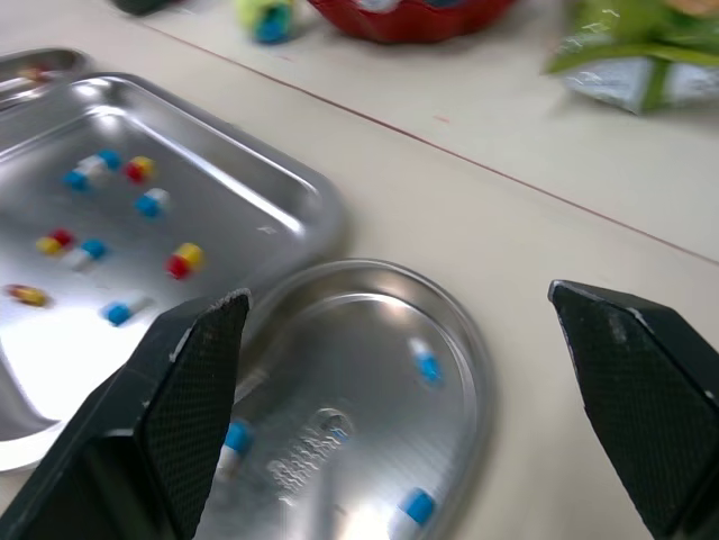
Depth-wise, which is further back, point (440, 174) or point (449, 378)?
Point (440, 174)

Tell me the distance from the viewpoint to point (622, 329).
2.9 inches

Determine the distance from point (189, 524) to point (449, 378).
5.1 inches

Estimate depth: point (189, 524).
2.6 inches

